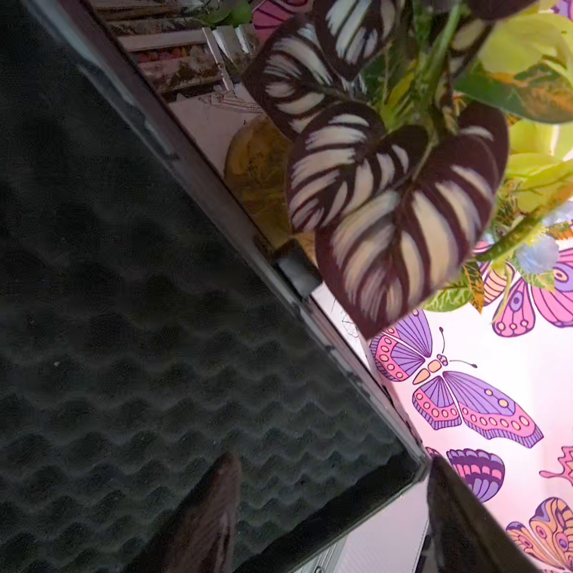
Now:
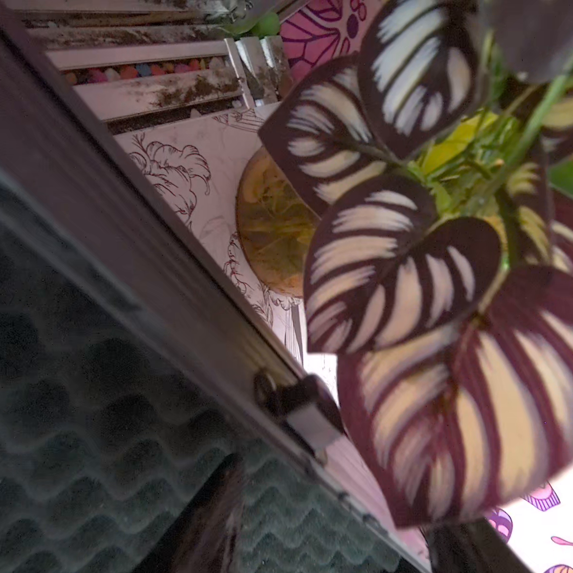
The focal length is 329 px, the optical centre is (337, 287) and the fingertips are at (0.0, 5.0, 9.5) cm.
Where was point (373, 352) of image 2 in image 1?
[340, 223]
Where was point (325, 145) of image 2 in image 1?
[295, 87]
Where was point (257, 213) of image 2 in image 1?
[244, 184]
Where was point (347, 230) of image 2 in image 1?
[317, 147]
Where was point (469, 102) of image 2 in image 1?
[393, 29]
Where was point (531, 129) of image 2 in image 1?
[441, 49]
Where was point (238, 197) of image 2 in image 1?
[226, 171]
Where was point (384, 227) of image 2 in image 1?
[345, 141]
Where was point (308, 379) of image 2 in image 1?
[291, 241]
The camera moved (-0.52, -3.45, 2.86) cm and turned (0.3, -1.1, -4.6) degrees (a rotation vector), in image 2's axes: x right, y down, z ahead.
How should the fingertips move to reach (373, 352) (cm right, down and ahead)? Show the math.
In image 1: (340, 223)
Lens distortion: small
Corrected for the turn = (340, 223) rotated by (-0.3, 1.1, 4.6) degrees = (351, 225)
Shift in y = 225 - 352 = -127 px
Pixels from centre = 225 - 287 = -62 px
Depth = (focal length * move down - pixels from centre * move ahead) / shift = (329 * (-3.45) - (-62) * 2.86) / (-127) = (-1135.05 - (-177.32)) / (-127) = -957.73 / (-127) = 7.5 cm
Right of the camera = (x - centre x) * depth / focal length = (373 - 337) * 7.5 / 329 = 0.8 cm
Down from the camera = (y - centre y) * depth / focal length = (352 - 287) * 7.5 / 329 = 1.5 cm
Offset = (right, down, depth) - fingertips = (0.8, 1.5, 7.5) - (0.0, 5.0, 9.5) = (0.8, -3.5, -2.0) cm
Between the fingers? no
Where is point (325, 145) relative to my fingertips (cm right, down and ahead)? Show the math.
In image 1: (295, 87)
Lens distortion: small, but non-square pixels can throw off triangulation
Estimated depth ~ 10.6 cm
Right of the camera ~ -0.4 cm
Down from the camera ~ -4.3 cm
Offset = (right, down, depth) - fingertips = (-0.4, -4.3, 10.6) - (0.0, 5.0, 9.5) = (-0.4, -9.3, 1.1) cm
Between the fingers? no
